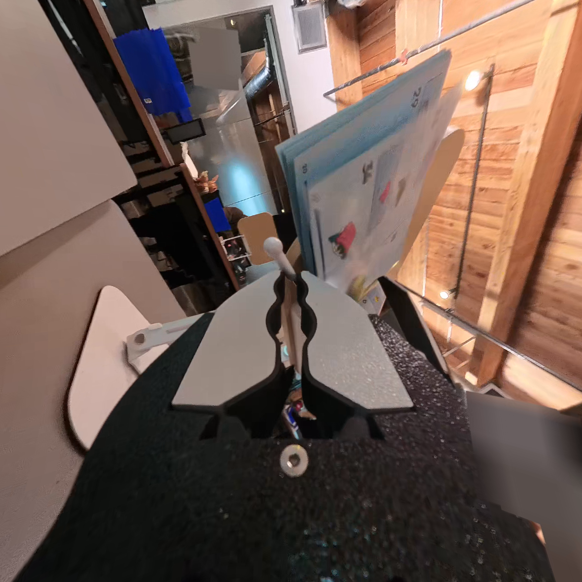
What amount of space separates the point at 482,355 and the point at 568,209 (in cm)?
166.7

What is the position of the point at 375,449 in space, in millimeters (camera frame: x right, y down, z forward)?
(18, 33, 51)

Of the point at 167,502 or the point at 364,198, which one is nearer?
the point at 167,502

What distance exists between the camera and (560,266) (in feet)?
7.052

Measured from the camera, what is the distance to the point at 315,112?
3381 millimetres

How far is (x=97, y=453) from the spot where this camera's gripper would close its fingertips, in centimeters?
11.0

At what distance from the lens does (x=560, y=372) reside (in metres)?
2.492

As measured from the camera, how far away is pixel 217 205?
5.202ft

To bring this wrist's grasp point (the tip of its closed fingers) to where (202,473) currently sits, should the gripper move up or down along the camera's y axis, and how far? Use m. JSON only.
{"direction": "down", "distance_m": 0.045}

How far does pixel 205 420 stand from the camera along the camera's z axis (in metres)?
0.060

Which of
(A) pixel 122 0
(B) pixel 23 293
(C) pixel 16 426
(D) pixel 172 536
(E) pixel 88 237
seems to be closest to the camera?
(D) pixel 172 536

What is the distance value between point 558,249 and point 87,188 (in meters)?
3.150

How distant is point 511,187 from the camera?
6.302ft

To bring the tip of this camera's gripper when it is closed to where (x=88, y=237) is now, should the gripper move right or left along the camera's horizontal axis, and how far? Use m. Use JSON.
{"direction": "left", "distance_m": 0.212}

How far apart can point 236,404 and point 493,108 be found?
318.8 centimetres

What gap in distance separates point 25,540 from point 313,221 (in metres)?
0.188

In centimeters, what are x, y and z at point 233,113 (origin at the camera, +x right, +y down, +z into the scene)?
(-73.5, -228.0, 314.2)

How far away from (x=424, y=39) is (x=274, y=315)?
11.159 feet

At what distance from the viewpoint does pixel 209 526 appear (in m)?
0.041

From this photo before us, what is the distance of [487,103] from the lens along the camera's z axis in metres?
2.097

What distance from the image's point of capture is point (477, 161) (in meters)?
2.358

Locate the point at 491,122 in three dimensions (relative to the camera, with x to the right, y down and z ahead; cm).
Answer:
(179.8, -151.2, 219.3)

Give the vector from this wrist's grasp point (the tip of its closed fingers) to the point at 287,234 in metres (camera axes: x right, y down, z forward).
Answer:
(-0.026, -0.368, 1.488)

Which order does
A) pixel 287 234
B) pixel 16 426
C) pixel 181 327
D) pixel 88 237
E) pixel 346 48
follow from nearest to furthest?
pixel 16 426 → pixel 181 327 → pixel 88 237 → pixel 287 234 → pixel 346 48

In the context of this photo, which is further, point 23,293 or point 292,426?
point 292,426

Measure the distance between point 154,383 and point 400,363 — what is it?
73 millimetres

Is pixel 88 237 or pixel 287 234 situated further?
pixel 287 234
